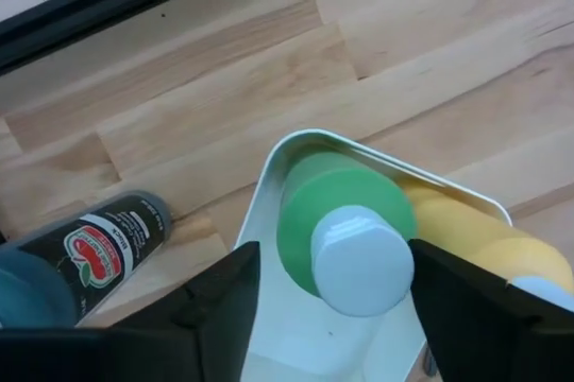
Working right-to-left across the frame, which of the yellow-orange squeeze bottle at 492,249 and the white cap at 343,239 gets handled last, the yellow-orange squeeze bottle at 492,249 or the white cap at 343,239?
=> the white cap
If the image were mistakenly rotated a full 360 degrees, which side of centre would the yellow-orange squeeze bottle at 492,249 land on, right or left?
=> right
